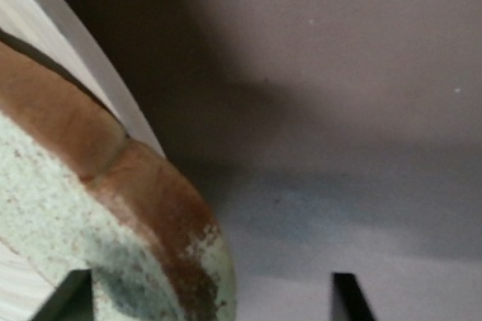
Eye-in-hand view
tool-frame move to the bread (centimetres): 3.4 to the left / 4.4 up / 3.5 back
